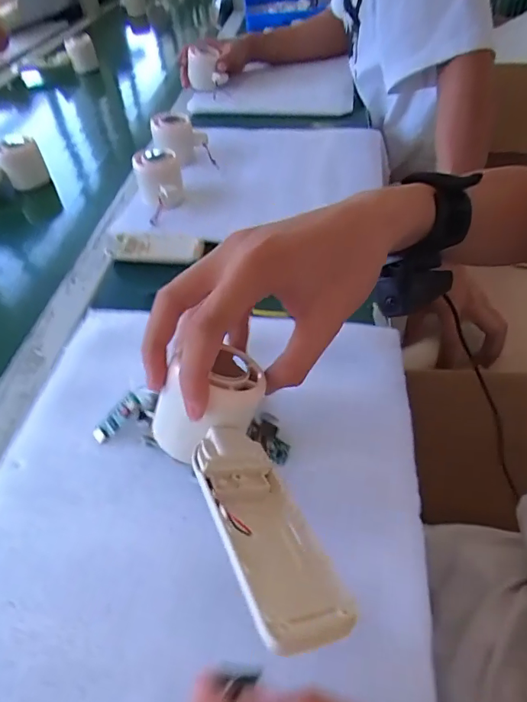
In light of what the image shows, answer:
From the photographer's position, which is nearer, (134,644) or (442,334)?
(134,644)

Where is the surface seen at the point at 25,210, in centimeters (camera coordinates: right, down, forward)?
(-35.3, -20.8, 67.7)

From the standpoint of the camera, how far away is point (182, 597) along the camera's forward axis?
243mm

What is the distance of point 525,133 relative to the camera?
45.53 inches

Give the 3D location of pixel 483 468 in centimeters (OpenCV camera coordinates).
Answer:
(23.5, 12.5, 48.8)

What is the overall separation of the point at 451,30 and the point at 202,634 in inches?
28.48

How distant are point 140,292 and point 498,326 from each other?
403mm

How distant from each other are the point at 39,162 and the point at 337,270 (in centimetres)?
57.4

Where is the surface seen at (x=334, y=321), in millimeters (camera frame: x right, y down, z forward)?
(40, -17, 258)

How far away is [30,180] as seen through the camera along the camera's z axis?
0.645 meters

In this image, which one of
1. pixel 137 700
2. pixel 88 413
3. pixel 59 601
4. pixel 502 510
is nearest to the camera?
pixel 137 700

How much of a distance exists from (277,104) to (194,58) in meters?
0.167

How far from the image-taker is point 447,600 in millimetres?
374

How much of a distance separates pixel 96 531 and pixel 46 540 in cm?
3.0

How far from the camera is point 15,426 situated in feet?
1.171

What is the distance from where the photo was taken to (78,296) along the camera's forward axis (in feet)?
1.548

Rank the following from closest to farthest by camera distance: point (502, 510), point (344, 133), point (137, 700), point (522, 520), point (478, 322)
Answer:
1. point (137, 700)
2. point (522, 520)
3. point (502, 510)
4. point (478, 322)
5. point (344, 133)

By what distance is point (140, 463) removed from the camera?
301 mm

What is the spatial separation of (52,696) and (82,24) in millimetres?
1725

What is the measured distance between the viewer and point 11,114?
1219 millimetres

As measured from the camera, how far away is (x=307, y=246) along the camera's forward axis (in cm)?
24.2

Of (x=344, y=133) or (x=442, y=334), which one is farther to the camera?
(x=344, y=133)

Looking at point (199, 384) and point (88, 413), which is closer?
point (199, 384)
